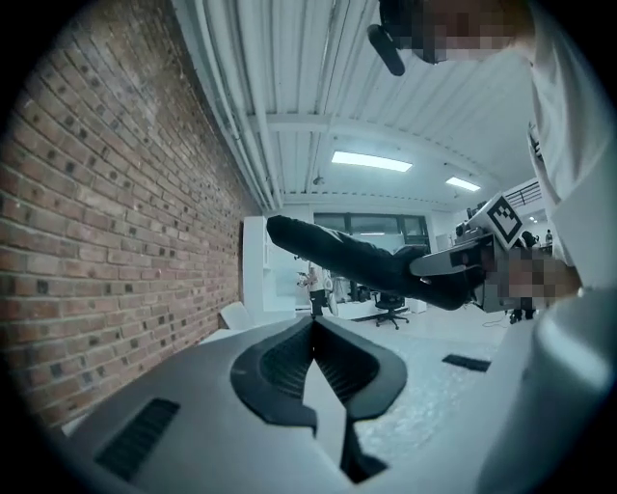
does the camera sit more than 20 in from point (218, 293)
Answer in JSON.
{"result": true}

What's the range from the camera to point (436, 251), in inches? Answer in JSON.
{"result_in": 137}

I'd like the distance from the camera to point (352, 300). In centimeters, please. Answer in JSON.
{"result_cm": 327}

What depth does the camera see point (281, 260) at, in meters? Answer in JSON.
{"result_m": 2.93}

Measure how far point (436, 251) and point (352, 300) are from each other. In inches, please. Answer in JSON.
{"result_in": 114}

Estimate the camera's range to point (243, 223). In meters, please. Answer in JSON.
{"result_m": 1.90}

